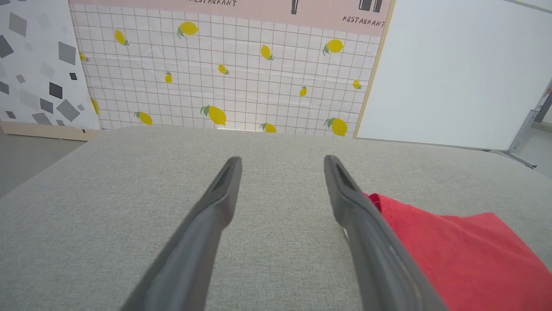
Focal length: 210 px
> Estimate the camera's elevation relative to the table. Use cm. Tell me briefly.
It's 21.1 cm up.
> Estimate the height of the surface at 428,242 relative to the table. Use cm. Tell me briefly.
It's 2.8 cm up.
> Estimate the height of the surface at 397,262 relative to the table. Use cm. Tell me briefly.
Its height is 15.8 cm.
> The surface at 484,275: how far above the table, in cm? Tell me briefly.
Its height is 2.6 cm.
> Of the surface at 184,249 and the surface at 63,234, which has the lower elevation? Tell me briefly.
The surface at 63,234 is lower.
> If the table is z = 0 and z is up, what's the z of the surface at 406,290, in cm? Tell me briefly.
Its height is 15.8 cm.
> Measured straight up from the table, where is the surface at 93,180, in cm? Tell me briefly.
Its height is 0.0 cm.
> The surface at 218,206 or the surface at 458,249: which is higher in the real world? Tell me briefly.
The surface at 218,206 is higher.
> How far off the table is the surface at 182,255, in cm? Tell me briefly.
It's 15.2 cm up.
